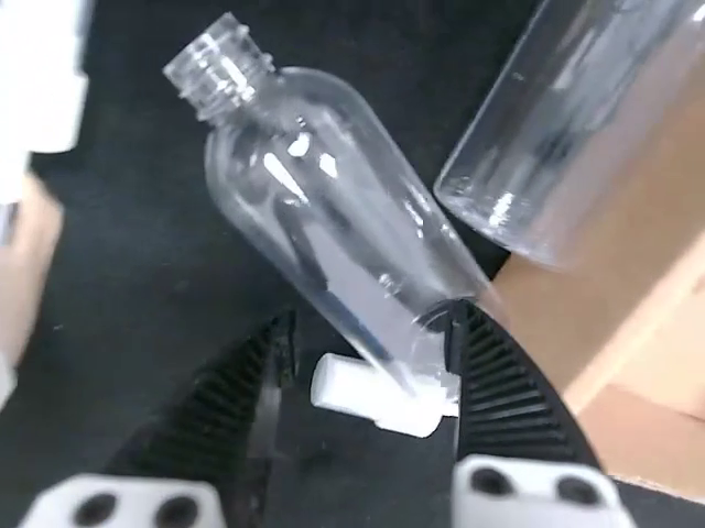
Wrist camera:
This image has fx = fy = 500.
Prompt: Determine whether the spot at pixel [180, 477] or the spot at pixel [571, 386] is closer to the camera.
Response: The spot at pixel [180, 477].

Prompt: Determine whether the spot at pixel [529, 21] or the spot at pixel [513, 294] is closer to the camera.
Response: The spot at pixel [529, 21].

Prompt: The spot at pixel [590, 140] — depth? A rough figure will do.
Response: 16 cm.

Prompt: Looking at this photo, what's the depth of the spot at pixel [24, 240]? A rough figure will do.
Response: 14 cm.

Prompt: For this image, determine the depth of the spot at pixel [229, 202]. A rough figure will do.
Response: 14 cm.

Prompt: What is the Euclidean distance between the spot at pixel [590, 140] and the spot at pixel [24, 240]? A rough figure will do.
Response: 17 cm.

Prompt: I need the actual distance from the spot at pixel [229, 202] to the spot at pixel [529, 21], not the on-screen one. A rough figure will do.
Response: 10 cm.

